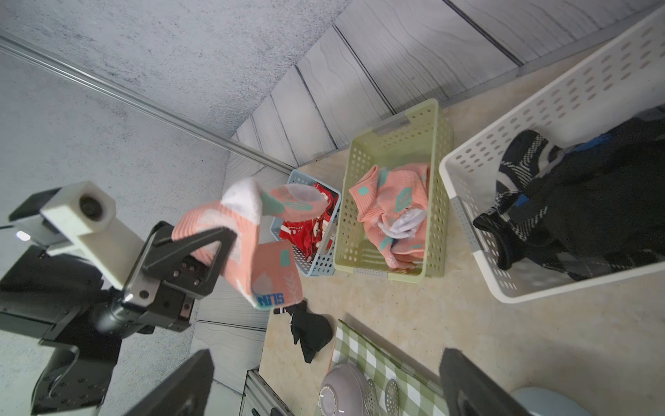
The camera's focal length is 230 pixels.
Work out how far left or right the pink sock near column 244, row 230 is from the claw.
0.076 meters left.
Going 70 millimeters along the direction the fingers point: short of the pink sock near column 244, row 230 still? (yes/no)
Yes.
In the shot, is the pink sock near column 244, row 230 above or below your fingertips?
Above.
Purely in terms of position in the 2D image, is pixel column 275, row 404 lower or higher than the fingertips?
Lower.
